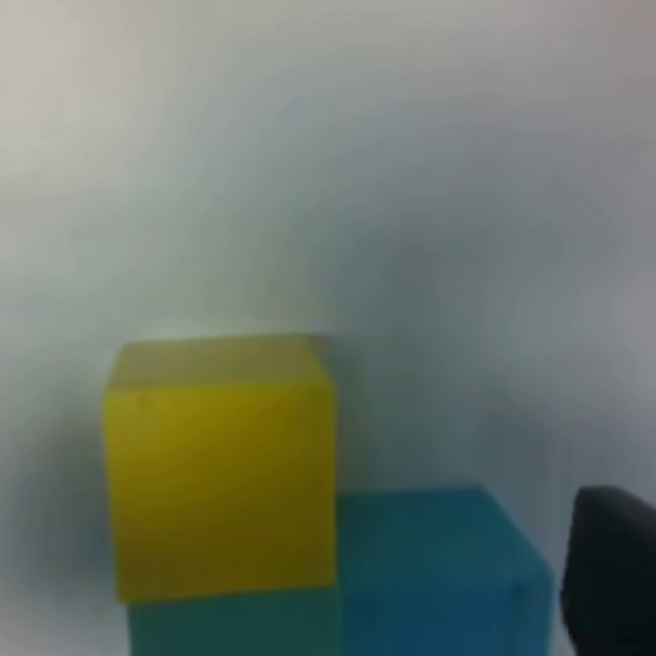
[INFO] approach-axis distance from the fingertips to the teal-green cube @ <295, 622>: 2.1 centimetres
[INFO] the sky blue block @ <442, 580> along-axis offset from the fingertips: 2.6 centimetres
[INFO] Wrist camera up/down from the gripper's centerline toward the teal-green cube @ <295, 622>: down
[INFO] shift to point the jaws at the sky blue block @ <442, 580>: 3.9 centimetres right / 3.0 centimetres down
